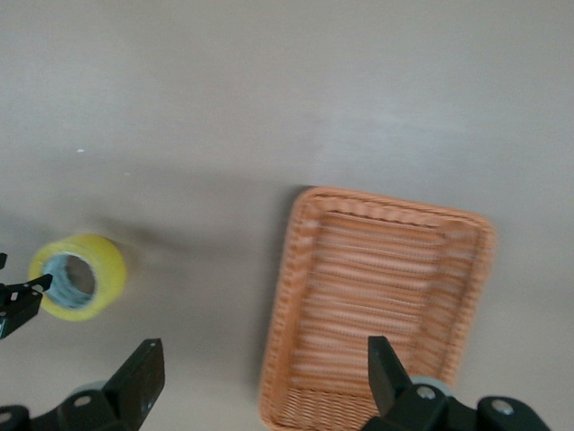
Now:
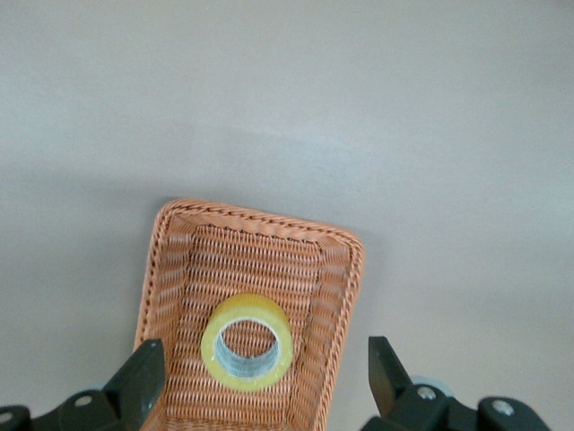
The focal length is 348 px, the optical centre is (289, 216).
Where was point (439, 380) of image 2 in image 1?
[557, 364]
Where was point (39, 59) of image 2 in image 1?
[183, 63]
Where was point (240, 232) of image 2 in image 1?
[364, 217]
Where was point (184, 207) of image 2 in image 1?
[319, 195]
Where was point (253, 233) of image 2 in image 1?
[376, 218]
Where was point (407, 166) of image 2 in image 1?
[531, 149]
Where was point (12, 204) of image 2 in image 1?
[159, 194]
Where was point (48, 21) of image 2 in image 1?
[191, 27]
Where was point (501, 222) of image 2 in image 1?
out of view
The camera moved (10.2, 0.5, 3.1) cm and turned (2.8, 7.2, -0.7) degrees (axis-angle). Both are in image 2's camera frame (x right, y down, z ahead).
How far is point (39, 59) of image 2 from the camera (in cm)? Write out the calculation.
Same point in image 1: (183, 63)
Lens distortion: small
Corrected for the turn = (183, 63) rotated by (-2.8, -7.2, 0.7) degrees = (138, 75)
Parallax in x = 138 - 39 = 99 px
Pixels from centre = 138 - 289 = -151 px
Depth = (focal length * move right - pixels from centre * move ahead) / parallax = (348 * 10.2 - (-151) * 3.1) / 99 = (3549.6 - (-468.1)) / 99 = 4017.7 / 99 = 40.6 cm
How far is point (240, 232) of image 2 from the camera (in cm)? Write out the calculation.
Same point in image 1: (364, 217)
Lens distortion: small
Corrected for the turn = (364, 217) rotated by (-2.8, -7.2, 0.7) degrees = (319, 235)
Parallax in x = 319 - 240 = 79 px
Pixels from centre = 319 - 289 = 30 px
Depth = (focal length * move right - pixels from centre * move ahead) / parallax = (348 * 10.2 - 30 * 3.1) / 79 = (3549.6 - 93) / 79 = 3456.6 / 79 = 43.8 cm
